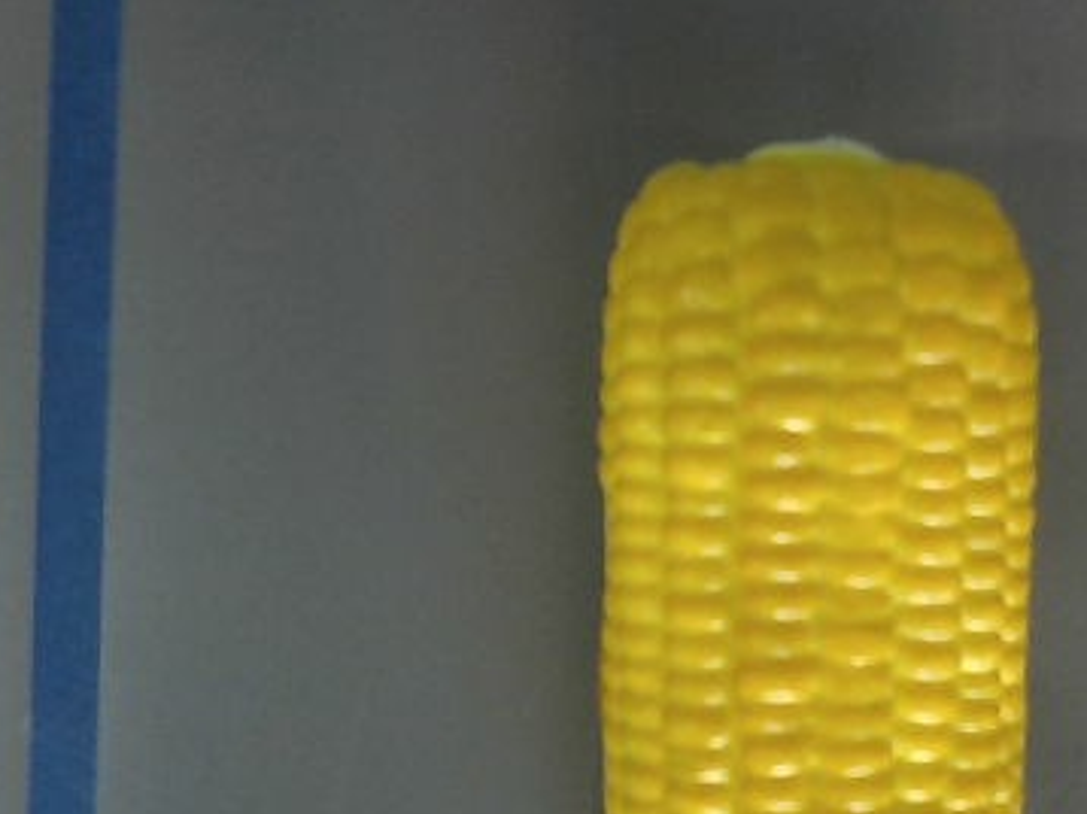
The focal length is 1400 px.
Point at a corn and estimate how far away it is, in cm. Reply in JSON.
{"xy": [818, 426], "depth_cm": 14.1}
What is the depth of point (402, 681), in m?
0.19
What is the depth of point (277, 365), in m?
0.19
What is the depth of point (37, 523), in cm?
19.4
